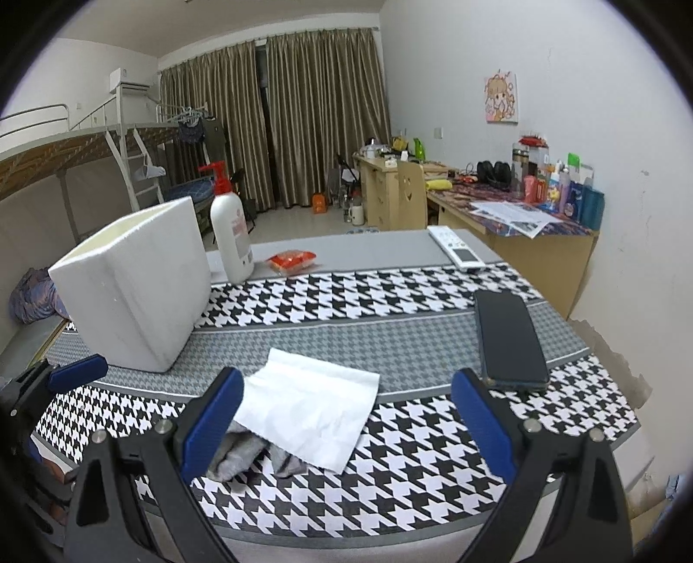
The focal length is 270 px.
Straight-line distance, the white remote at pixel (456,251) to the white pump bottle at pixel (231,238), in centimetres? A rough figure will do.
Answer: ~37 centimetres
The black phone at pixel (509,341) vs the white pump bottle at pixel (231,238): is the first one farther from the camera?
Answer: No
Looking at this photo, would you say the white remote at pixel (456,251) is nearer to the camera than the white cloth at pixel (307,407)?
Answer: No
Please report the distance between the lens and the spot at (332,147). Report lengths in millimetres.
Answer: ~3318 millimetres
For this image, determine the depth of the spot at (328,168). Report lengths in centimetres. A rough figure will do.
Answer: ~348 centimetres
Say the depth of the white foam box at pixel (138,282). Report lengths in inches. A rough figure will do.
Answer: ~8 inches
